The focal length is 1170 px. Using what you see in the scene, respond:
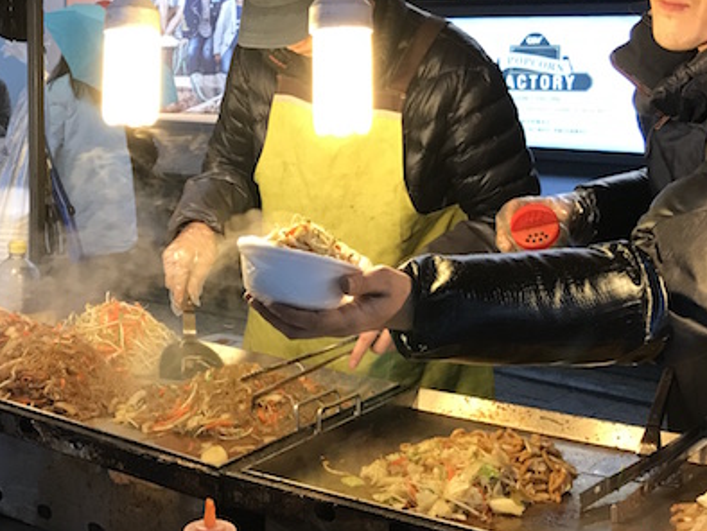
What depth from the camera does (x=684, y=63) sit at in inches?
106

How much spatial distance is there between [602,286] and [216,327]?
5776 mm

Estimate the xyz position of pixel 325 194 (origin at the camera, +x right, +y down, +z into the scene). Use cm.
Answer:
(-9, -23, 373)

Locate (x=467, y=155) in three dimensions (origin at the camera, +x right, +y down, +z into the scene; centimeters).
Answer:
(34, -33, 352)

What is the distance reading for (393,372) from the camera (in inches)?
140

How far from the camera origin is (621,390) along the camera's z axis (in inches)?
268

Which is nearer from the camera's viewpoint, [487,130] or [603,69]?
[487,130]

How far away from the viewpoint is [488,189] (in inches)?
138

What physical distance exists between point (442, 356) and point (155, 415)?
81cm

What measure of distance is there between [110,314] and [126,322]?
71 millimetres

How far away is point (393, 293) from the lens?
2.11 meters

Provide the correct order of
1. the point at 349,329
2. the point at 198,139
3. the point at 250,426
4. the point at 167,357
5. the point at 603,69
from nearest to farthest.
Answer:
1. the point at 349,329
2. the point at 250,426
3. the point at 167,357
4. the point at 603,69
5. the point at 198,139

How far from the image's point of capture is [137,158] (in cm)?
832

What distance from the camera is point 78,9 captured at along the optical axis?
6445 mm

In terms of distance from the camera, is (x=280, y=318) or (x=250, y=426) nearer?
(x=280, y=318)

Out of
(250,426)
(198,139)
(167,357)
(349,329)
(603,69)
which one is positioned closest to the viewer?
(349,329)

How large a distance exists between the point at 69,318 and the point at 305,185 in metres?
0.86

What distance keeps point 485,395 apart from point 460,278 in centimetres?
165

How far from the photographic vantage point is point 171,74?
30.3ft

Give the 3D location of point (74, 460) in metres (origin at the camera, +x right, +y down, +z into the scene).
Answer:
(-0.62, 0.44, 2.58)

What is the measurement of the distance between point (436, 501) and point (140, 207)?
681cm

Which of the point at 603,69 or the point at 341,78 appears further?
the point at 603,69

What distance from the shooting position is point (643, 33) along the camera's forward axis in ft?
9.49
